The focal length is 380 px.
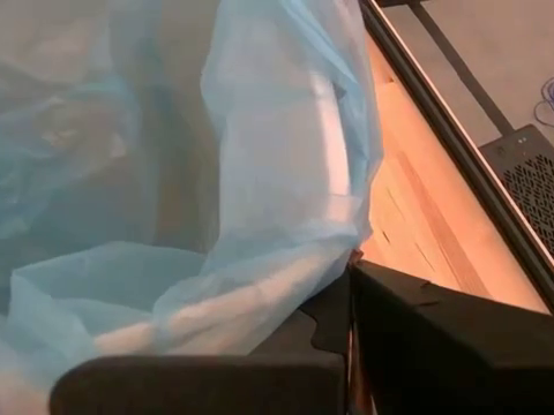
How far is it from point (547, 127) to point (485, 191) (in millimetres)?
1435

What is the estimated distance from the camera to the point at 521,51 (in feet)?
5.487

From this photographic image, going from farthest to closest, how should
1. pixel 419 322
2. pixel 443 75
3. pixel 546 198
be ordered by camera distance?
pixel 443 75 > pixel 546 198 > pixel 419 322

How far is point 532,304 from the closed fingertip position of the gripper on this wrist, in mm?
368

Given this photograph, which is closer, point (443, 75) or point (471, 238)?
point (471, 238)

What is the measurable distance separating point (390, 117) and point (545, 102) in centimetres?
153.7

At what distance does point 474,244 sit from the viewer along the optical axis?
0.393 meters

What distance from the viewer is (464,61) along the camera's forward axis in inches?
63.87

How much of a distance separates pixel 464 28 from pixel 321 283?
2.068m

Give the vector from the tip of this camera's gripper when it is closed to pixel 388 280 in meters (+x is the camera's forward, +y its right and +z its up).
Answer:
(-0.032, 0.002, 0.004)

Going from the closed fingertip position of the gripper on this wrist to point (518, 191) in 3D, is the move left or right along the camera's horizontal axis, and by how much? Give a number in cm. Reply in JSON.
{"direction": "right", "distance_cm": 42.9}

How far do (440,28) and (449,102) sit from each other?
45.7 cm

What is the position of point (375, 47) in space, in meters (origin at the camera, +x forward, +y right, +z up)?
(0.515, 0.140, 0.225)

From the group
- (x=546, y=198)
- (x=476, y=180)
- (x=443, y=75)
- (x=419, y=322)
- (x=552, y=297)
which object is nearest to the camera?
(x=419, y=322)

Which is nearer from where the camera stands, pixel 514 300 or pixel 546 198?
pixel 514 300

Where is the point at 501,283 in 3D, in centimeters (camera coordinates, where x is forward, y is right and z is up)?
(37.5, 23.9, -8.0)

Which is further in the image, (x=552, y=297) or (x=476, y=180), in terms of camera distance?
(x=476, y=180)

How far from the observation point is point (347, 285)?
83mm

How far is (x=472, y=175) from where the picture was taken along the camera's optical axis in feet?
1.388

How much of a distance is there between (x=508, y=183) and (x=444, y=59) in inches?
47.12

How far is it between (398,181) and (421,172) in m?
0.034

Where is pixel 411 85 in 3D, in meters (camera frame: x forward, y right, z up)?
(0.481, 0.179, 0.162)

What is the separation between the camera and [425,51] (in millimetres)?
1639

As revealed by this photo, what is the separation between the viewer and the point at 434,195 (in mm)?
417

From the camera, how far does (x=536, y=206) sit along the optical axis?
640mm

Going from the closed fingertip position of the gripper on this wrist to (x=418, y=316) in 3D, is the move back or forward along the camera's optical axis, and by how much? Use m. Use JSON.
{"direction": "back", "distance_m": 0.050}

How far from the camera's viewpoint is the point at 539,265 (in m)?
0.374
